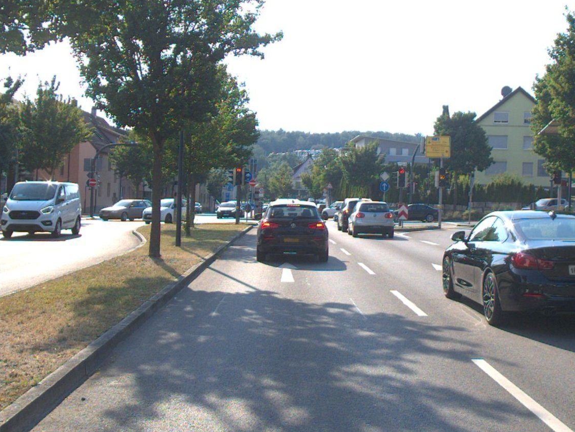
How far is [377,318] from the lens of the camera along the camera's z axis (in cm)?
1066

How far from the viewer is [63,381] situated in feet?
21.0

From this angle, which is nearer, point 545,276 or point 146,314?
point 545,276

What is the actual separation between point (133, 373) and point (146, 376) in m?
0.17

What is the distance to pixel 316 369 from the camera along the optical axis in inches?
298

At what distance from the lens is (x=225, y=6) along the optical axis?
1753 centimetres

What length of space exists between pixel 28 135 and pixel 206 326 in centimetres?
4590

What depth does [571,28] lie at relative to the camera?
26329mm

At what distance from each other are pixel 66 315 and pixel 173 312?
1782mm

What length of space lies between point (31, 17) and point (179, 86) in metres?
10.1

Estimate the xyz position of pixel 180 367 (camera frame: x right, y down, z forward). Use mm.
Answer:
(-962, 1302, 7532)

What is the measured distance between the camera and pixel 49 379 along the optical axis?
6.48 m

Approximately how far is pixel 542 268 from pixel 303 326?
114 inches

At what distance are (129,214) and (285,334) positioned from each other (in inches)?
1948

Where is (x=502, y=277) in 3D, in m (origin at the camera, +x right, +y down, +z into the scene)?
(2.60, 0.71, 10.00)

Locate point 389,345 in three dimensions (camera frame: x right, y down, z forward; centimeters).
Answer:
(107, 130, 874)

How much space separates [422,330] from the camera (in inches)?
383

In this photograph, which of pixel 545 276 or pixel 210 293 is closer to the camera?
pixel 545 276

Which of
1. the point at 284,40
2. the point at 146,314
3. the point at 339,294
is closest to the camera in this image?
the point at 146,314

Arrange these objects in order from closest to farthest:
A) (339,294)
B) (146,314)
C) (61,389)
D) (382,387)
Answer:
(61,389)
(382,387)
(146,314)
(339,294)

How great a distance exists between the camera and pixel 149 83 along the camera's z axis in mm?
16664

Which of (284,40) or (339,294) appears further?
(284,40)

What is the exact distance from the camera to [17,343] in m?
7.79
